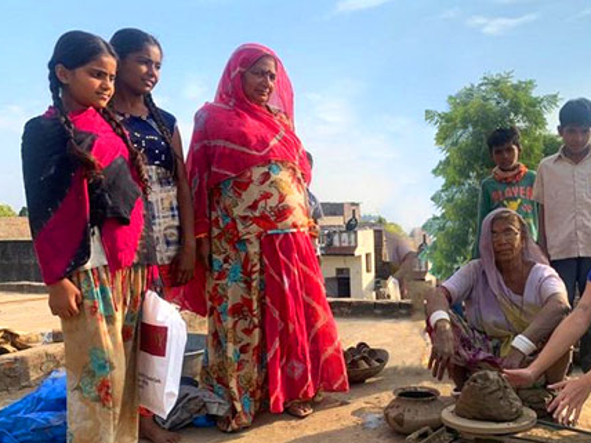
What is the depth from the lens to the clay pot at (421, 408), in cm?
303.3
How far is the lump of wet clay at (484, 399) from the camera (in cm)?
246.3
